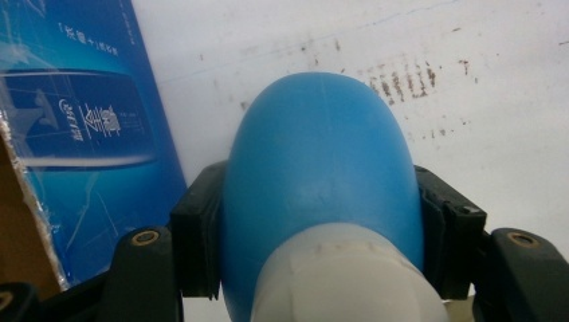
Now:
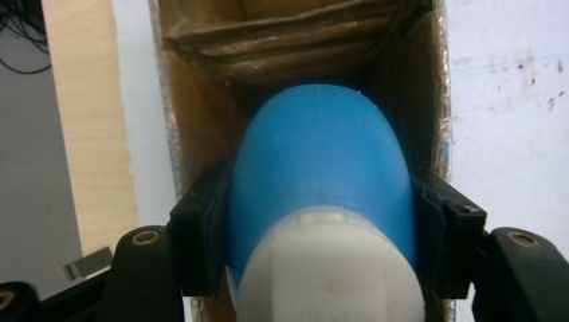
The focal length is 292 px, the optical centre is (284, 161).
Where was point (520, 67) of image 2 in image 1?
[302, 50]
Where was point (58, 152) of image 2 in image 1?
out of view
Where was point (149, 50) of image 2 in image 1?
out of view
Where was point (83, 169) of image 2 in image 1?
out of view
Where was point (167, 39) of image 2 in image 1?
out of view
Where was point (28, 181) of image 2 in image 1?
out of view
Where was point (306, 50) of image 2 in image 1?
out of view
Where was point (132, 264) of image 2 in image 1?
on the gripper
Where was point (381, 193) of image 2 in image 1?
moved
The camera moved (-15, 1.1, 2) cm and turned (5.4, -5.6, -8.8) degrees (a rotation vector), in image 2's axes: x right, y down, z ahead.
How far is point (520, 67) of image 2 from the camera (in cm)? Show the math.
In image 1: (302, 50)
Lens distortion: small
Without the rotation = (302, 50) rotated by (-5.4, 5.6, 8.8) degrees = (344, 85)
Shift in x = 344 - 520 = -176 px
Pixels from centre = 344 - 284 = 60 px
Depth = (focal length · move right - pixels from centre · move ahead) / shift = (292 · (-15) - 60 · 2) / (-176) = (-4380 - 120) / (-176) = -4500 / (-176) = 25.6 cm
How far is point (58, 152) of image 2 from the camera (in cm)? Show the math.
In image 1: out of view, so can't triangulate
Estimated depth ≈ 101.8 cm
